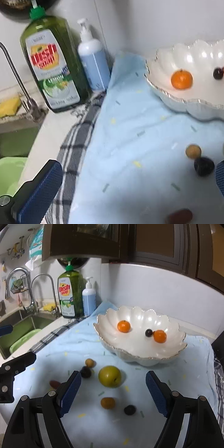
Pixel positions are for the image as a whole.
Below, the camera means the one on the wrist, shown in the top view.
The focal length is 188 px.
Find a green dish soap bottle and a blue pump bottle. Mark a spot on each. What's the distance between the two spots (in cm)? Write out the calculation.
Green dish soap bottle: at (51, 62), depth ~ 35.2 cm
Blue pump bottle: at (93, 65), depth ~ 40.9 cm
Offset across the image ~ 7.7 cm
Depth offset = 40.9 - 35.2 = 5.7 cm
Straight-line distance = sqrt(offset across the image**2 + depth offset**2) = sqrt(7.7**2 + 5.7**2) = 9.6 cm
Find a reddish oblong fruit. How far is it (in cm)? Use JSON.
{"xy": [179, 217], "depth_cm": 18.4}
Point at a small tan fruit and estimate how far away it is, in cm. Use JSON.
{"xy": [193, 152], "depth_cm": 25.1}
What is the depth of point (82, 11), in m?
0.398
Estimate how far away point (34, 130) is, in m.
0.438
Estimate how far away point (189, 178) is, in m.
0.234
